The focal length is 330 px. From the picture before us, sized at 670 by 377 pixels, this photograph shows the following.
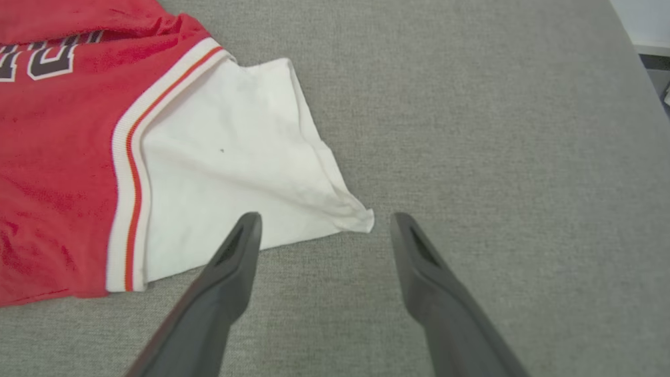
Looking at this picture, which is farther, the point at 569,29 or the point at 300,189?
the point at 569,29

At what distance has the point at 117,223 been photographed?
0.162 metres

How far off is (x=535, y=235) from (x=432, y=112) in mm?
96

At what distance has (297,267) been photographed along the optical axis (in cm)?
17.0

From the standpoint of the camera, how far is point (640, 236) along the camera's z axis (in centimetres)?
20.0

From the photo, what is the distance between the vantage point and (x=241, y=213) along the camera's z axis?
17.2 centimetres

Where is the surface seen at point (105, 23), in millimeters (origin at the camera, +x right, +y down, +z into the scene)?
(-143, -103, 196)

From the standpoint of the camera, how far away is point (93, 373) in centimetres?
14.5

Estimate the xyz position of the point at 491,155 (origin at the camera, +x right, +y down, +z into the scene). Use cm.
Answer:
(9.7, -2.1, 20.7)

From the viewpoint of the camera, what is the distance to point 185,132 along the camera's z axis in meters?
0.180

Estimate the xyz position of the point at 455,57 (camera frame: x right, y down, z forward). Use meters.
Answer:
(0.084, -0.092, 0.235)

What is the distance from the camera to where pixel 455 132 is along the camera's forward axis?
0.688 ft

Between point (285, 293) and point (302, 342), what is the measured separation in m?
0.026

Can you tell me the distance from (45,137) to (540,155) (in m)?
0.295

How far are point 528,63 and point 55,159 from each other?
311mm

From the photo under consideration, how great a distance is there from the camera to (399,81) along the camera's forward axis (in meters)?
0.219

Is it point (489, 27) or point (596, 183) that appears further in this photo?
point (489, 27)

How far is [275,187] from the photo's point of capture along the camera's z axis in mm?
173

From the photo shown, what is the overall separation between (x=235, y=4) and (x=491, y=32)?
0.189 m

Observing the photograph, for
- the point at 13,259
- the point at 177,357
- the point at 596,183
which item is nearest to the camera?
the point at 177,357

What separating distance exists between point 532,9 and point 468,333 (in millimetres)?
297

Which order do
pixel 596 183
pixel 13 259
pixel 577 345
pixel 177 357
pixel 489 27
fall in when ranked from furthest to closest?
pixel 489 27 → pixel 596 183 → pixel 577 345 → pixel 13 259 → pixel 177 357

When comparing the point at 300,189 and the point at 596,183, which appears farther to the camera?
the point at 596,183
